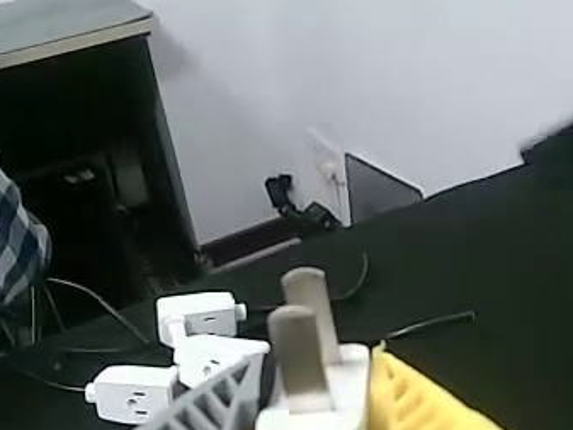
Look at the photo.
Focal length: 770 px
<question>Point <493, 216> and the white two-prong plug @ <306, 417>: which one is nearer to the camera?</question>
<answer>Should be the white two-prong plug @ <306, 417>.</answer>
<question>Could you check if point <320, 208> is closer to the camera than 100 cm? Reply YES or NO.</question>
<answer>NO</answer>
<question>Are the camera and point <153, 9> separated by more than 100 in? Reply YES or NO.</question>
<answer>NO</answer>
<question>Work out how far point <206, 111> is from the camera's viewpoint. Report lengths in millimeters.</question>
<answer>Point <206, 111> sits about 1691 mm away.</answer>
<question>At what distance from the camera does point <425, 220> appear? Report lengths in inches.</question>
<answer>Roughly 24.0 in.</answer>
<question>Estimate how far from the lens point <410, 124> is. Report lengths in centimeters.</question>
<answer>Maybe 128.9 cm.</answer>
